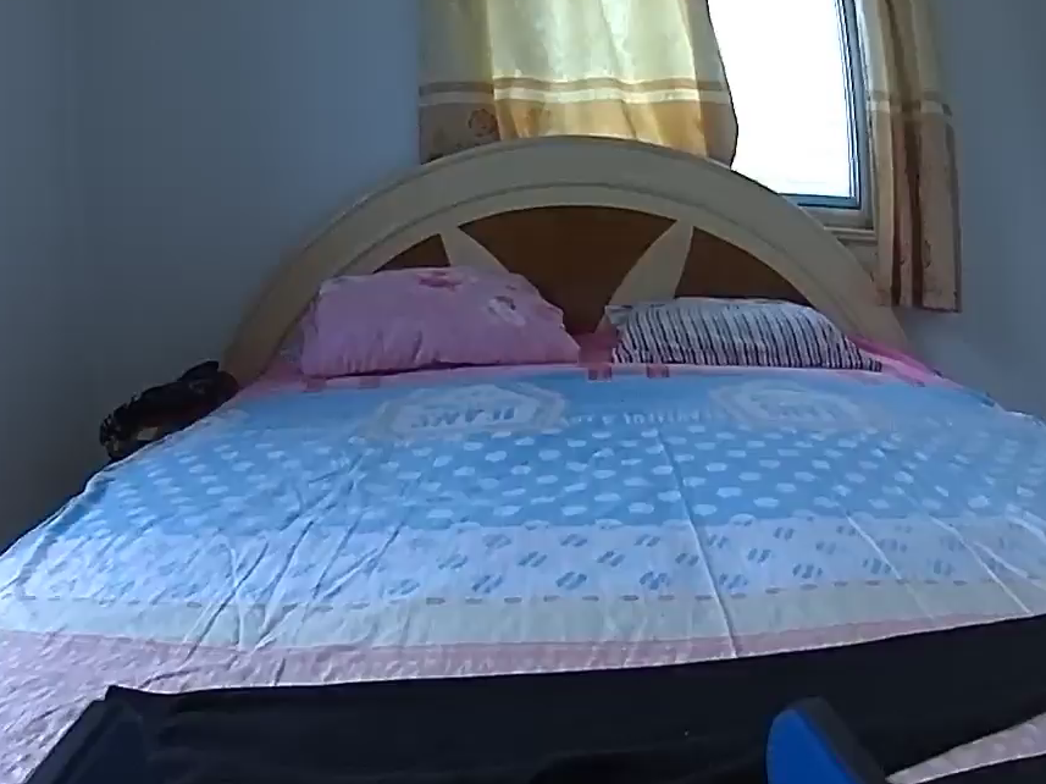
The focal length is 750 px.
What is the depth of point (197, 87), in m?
1.85
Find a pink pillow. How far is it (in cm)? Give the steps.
Pixel: (416, 318)
Endpoints: (303, 326), (559, 312)
Size in the image = sqrt((559 - 303)^2 + (326 - 312)^2) = 256 px
True size ≈ 57.5 cm
Depth = focal length * true size / size in the image = 750 * 57.5 / 256 = 168.5 cm
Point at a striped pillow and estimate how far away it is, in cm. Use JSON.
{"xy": [674, 329], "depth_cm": 165.6}
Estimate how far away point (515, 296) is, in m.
1.63
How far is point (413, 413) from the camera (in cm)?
127.7
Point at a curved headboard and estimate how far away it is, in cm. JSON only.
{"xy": [599, 224], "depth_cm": 185.8}
